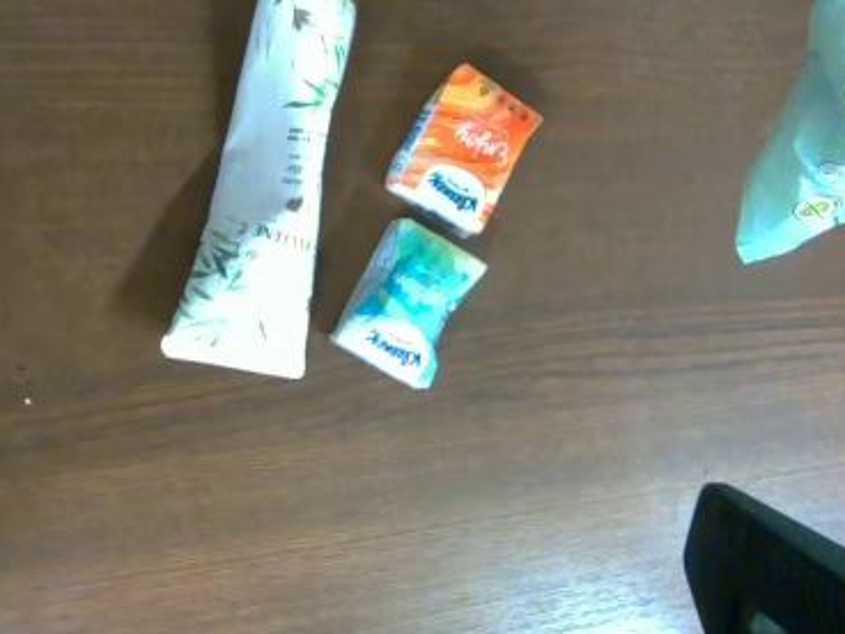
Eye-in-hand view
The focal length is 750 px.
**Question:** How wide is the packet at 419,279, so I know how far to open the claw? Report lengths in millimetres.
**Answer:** Roughly 48 millimetres.

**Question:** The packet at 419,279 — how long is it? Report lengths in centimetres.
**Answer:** I'd guess 7.3 centimetres.

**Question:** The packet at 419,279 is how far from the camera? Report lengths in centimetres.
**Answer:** The packet at 419,279 sits about 36.5 centimetres away.

